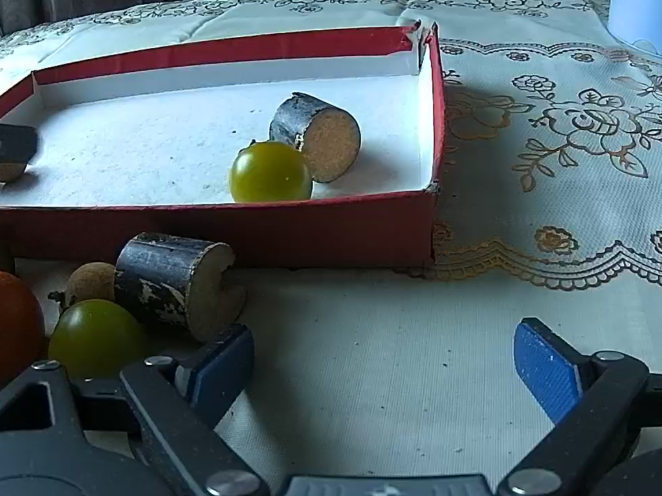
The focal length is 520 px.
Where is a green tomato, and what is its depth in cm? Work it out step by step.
Pixel: (269, 172)
Endpoints: (230, 173), (308, 170)
Size in pixels = sqrt((308 - 230)^2 + (173 - 170)^2) = 78 px
True size ≈ 3.2 cm
Depth = focal length * true size / size in pixels = 520 * 3.2 / 78 = 21.3 cm
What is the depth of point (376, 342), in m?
0.164
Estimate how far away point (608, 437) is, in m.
0.066
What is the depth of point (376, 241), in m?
0.182
